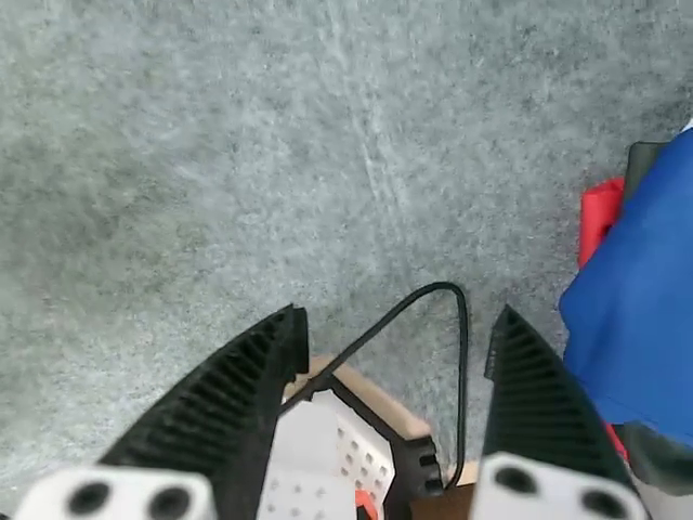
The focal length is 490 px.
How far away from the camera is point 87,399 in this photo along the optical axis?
0.257 m

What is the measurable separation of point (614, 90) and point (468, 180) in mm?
65

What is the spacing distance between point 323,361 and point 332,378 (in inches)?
0.40

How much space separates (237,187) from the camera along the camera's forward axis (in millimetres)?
217

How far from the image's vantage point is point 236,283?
0.762 ft

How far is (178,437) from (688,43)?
0.223 meters

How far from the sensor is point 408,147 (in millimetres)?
208

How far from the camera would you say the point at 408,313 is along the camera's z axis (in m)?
0.232

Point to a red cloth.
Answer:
(598, 217)

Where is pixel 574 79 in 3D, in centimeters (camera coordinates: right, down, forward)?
(9.3, -6.9, 19.6)

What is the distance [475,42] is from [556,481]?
0.168 meters

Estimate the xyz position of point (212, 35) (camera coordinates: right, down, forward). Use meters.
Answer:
(-0.051, -0.087, 0.197)

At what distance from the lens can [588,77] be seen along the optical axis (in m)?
0.195

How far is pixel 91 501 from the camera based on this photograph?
73 millimetres

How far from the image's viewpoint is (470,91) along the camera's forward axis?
0.199 meters
